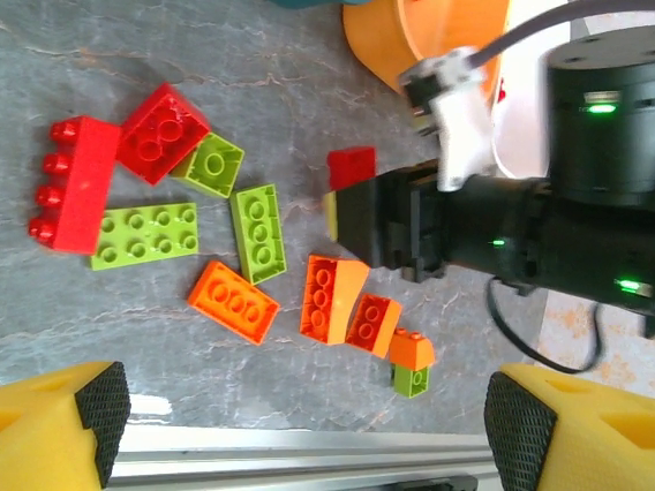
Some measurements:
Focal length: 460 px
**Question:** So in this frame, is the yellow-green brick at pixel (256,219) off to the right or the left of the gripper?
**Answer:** left

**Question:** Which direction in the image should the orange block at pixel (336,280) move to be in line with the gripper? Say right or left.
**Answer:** left

